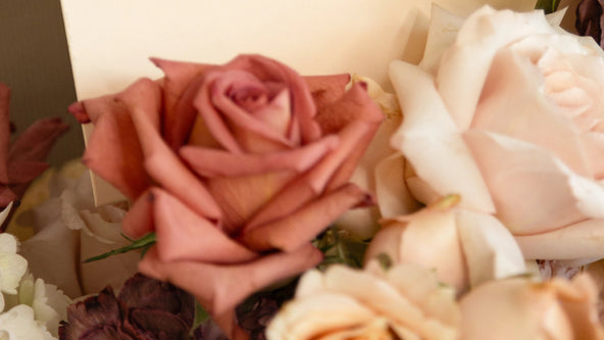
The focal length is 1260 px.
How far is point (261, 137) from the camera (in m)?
0.377
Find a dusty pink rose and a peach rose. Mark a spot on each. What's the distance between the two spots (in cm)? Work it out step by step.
Dusty pink rose: pixel (232, 168), depth ≈ 37.8 cm
Peach rose: pixel (540, 138), depth ≈ 41.2 cm
Offset across the image ≈ 9.7 cm
Depth offset = 41.2 - 37.8 = 3.4 cm
Distance = sqrt(offset across the image^2 + depth offset^2) = sqrt(9.7^2 + 3.4^2) = 10.3 cm
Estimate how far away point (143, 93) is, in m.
0.404
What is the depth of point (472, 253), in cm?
38.8
